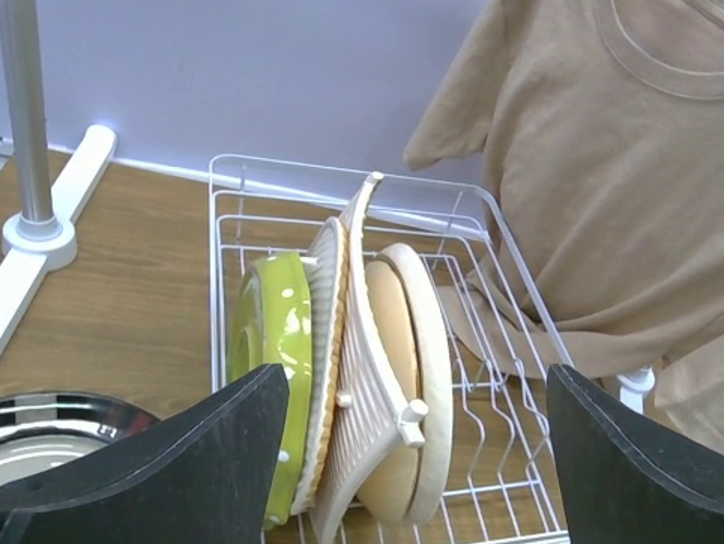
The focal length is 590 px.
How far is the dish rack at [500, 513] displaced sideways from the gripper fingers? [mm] right by 62
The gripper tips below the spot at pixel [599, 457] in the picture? no
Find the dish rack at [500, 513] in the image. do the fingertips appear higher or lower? higher
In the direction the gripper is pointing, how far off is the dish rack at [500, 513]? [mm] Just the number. 117
